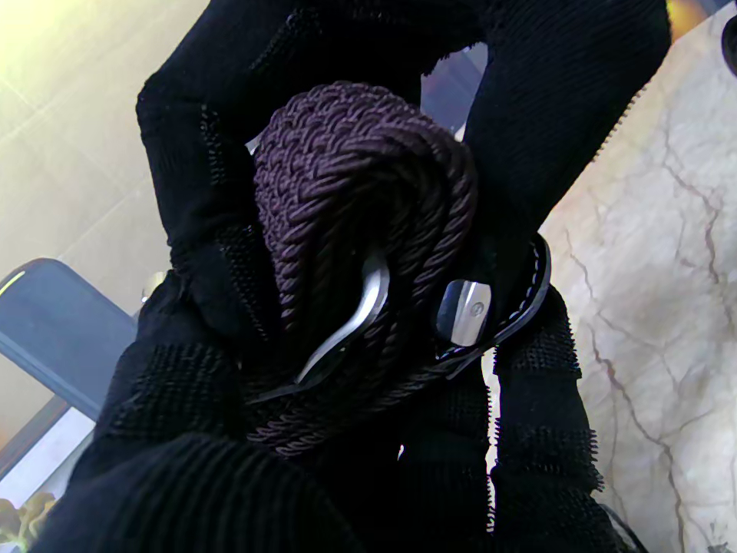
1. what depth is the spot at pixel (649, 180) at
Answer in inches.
18.1
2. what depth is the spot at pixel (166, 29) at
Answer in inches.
15.9
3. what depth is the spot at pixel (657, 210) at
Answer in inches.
16.1
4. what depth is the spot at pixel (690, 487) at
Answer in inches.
8.4
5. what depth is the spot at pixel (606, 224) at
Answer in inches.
18.3
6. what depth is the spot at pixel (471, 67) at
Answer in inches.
22.1
